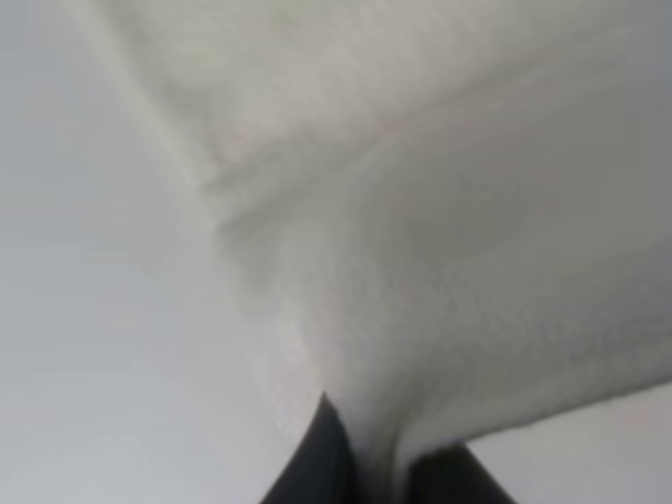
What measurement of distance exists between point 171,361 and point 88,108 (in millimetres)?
109

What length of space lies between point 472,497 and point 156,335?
214 mm

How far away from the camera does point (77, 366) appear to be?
287mm

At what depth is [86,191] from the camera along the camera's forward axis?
282 millimetres

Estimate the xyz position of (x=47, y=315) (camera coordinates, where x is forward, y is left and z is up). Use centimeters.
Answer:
(28.9, 12.2, -2.7)

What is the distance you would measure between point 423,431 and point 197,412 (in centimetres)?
19.1

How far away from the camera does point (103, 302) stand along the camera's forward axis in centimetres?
28.3

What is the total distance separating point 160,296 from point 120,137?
0.221ft

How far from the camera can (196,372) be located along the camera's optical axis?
0.27 meters

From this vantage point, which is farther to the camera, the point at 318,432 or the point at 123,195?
the point at 123,195

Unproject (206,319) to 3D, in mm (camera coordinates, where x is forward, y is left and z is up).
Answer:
(272, 52, -27)

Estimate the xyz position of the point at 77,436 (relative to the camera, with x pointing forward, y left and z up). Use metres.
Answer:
(0.288, 0.109, -0.078)

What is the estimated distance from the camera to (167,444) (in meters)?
0.28

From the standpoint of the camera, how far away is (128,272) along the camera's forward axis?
280mm

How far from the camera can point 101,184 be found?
281 mm

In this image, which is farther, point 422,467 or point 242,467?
point 242,467

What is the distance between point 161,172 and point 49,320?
0.08m

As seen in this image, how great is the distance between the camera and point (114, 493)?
0.934 ft

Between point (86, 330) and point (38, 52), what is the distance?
11.7 centimetres

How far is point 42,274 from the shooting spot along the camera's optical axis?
0.948 ft

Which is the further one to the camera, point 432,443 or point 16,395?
point 16,395
